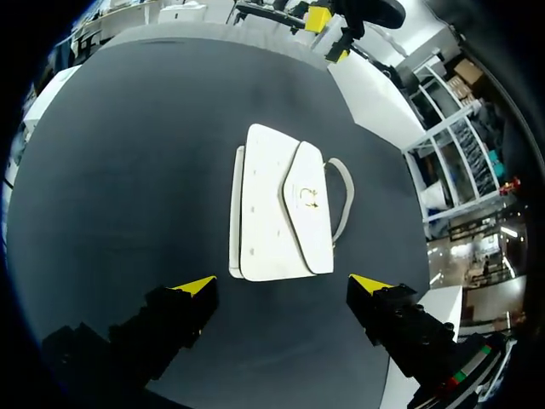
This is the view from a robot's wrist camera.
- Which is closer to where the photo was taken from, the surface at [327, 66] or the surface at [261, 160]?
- The surface at [261, 160].
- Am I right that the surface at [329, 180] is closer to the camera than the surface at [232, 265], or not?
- No.
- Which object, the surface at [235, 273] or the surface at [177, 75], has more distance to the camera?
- The surface at [177, 75].
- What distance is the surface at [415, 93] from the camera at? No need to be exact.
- 205cm.
